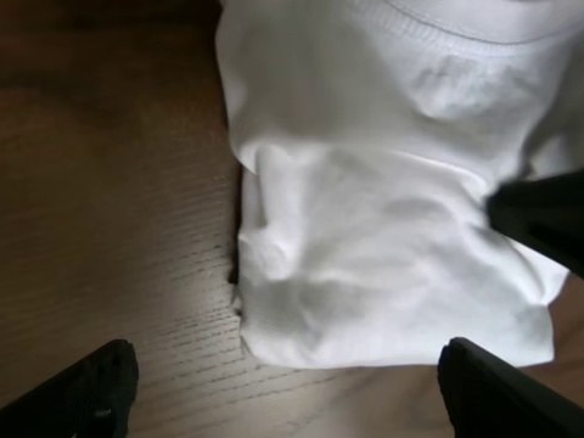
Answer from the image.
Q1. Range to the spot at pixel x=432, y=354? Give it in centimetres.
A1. 18.2cm

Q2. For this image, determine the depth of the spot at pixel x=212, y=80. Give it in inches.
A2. 6.5in

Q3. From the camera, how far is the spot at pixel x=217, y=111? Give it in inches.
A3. 6.7in

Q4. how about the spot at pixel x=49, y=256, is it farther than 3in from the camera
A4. Yep

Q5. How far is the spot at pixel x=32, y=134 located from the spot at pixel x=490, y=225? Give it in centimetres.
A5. 19.4cm

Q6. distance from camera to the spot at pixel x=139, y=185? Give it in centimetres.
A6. 17.0cm

